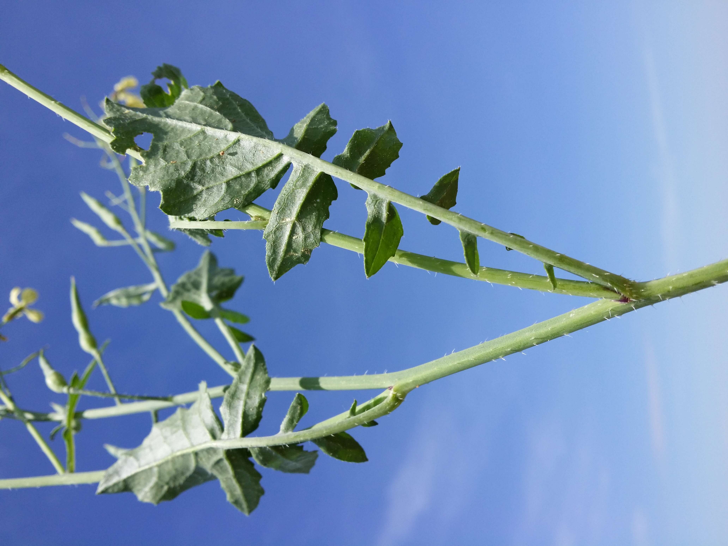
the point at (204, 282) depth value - 11.3 inches
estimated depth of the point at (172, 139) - 6.5 inches
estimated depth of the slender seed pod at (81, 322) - 10.1 inches
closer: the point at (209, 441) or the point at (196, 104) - The point at (196, 104)
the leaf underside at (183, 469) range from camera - 8.4 inches
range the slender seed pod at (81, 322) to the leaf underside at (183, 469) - 3.1 inches
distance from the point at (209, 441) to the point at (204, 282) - 3.8 inches
